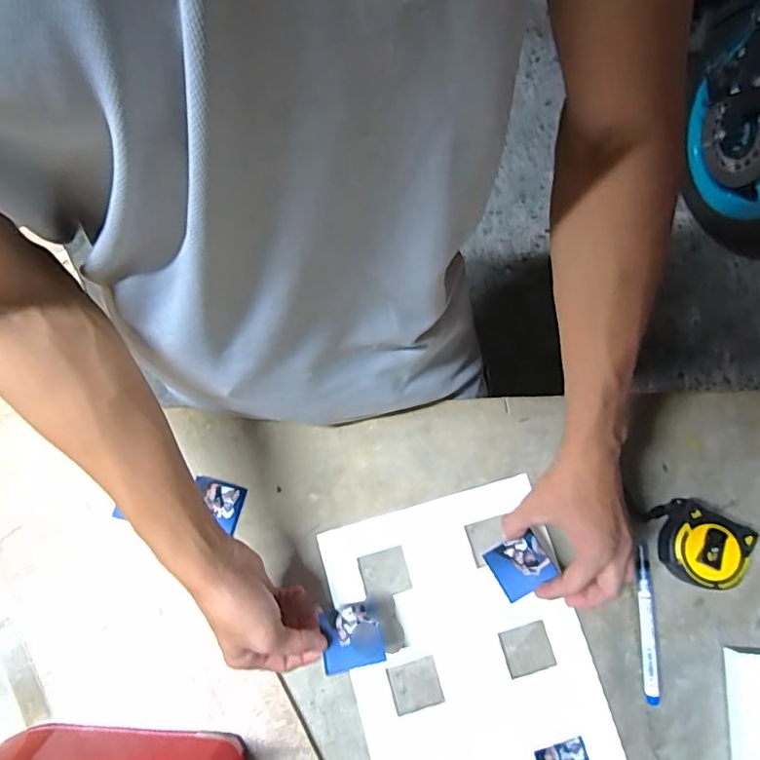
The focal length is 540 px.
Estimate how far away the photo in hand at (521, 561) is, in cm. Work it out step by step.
Edge pixels: (496, 579), (545, 549)
Actual size across the view ≈ 4.9 cm
Size in pixels = √((545 - 496)² + (579 - 549)²) = 57 px
Depth = focal length · actual size / size in pixels = 540 · 4.9 / 57 = 46.4 cm
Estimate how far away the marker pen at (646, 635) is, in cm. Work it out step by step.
Edge pixels: (642, 542), (652, 706)
Actual size across the view ≈ 14.7 cm
Size in pixels = √((652 - 642)² + (706 - 542)²) = 164 px
Depth = focal length · actual size / size in pixels = 540 · 14.7 / 164 = 48.4 cm
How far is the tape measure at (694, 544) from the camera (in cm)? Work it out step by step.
Edge pixels: (645, 514), (747, 569)
Actual size across the view ≈ 10.4 cm
Size in pixels = √((747 - 645)² + (569 - 514)²) = 116 px
Depth = focal length · actual size / size in pixels = 540 · 10.4 / 116 = 48.4 cm
